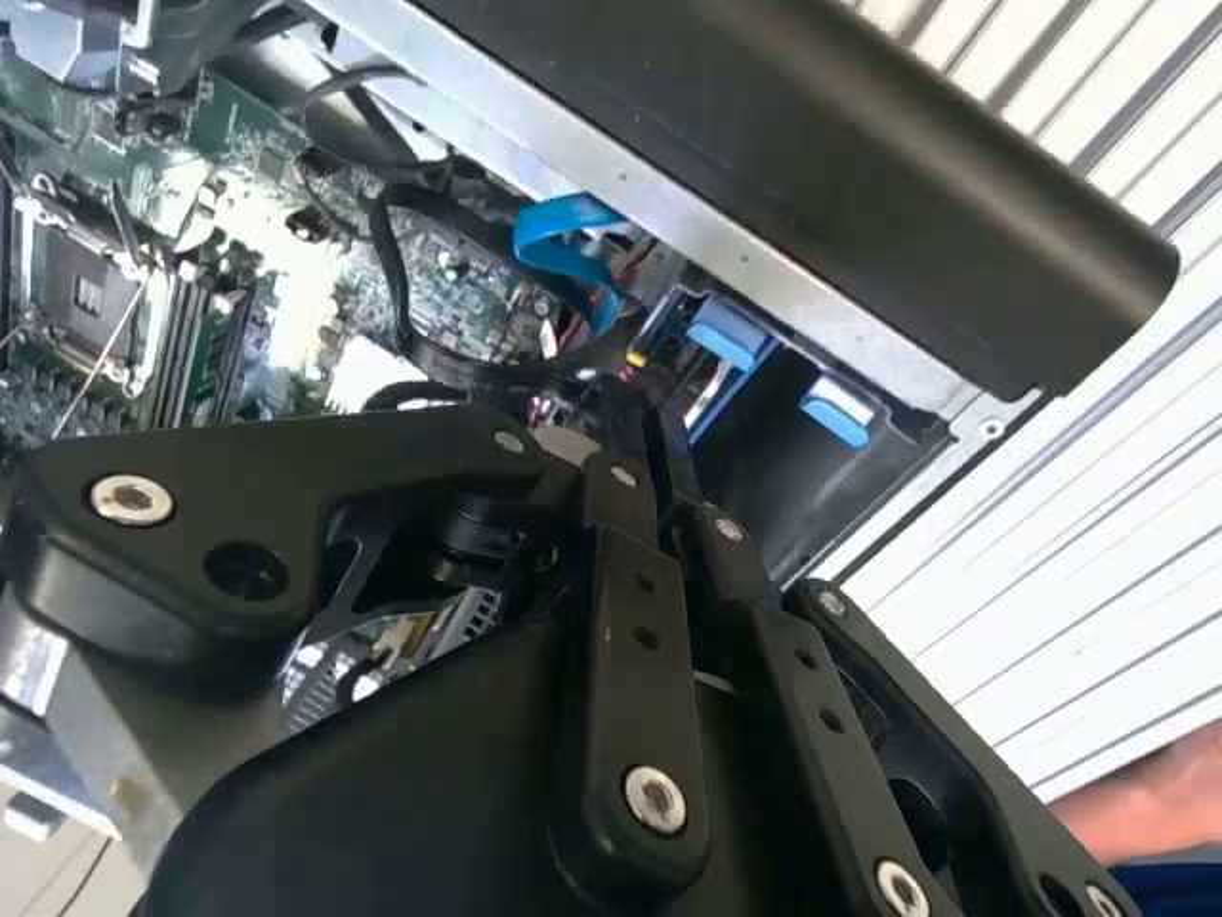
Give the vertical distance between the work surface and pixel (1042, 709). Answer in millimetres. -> About 0 millimeters.
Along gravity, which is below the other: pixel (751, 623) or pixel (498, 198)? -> Pixel (498, 198).
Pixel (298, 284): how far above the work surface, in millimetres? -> About 18 millimeters.
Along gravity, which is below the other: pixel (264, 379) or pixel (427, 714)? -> Pixel (264, 379).
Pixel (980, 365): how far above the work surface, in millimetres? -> About 164 millimeters.
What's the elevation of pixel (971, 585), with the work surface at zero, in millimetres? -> About 0 millimeters.
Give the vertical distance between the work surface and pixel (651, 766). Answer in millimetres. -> About 268 millimeters.
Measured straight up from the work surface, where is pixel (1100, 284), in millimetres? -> About 160 millimeters.
